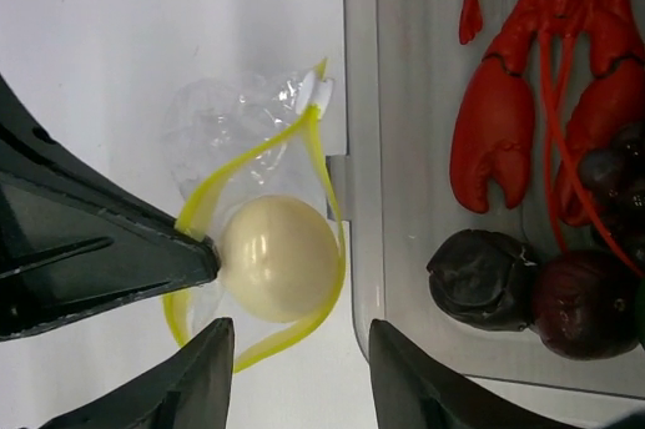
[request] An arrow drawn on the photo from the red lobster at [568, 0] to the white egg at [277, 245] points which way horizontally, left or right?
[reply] Left.
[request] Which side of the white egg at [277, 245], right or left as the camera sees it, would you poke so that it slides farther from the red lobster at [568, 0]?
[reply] Right.
